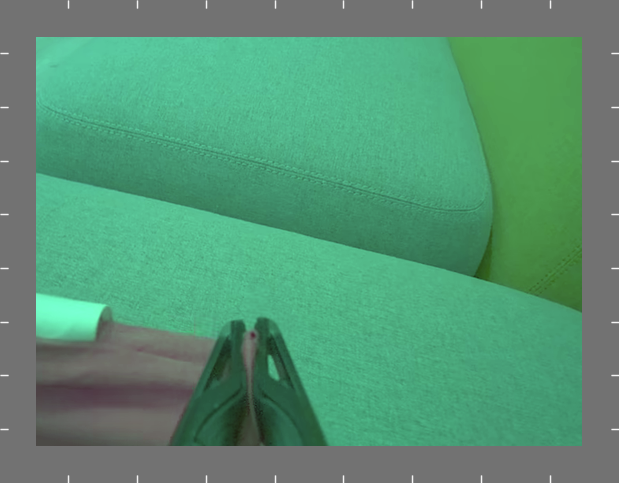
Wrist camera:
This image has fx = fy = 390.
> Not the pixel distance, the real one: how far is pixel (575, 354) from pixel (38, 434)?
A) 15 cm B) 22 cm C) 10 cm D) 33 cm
D
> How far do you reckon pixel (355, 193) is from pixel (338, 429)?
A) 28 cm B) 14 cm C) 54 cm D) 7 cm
A
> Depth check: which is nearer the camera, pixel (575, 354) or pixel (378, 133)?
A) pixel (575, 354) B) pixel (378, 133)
A
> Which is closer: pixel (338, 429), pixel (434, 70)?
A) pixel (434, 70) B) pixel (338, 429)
B
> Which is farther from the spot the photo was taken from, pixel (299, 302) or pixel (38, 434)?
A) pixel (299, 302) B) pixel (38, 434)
A
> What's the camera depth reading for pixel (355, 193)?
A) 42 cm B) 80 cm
A
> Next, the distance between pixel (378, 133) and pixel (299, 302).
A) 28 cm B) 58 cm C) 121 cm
A
